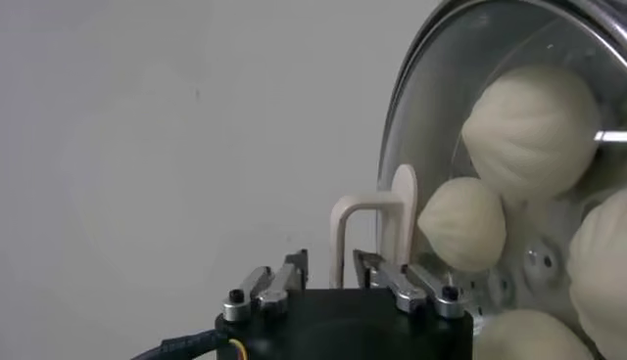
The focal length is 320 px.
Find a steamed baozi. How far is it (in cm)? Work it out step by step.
Position in the image: (530, 129)
Opposite edges: (482, 93), (585, 168)
Size in pixels = √((585 - 482)² + (168 - 93)²) = 127 px
True size ≈ 6.4 cm
Distance = focal length · true size / size in pixels = 320 · 6.4 / 127 = 16.1 cm
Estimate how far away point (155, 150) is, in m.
0.491
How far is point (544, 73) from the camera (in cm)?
16.6
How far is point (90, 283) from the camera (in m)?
0.522
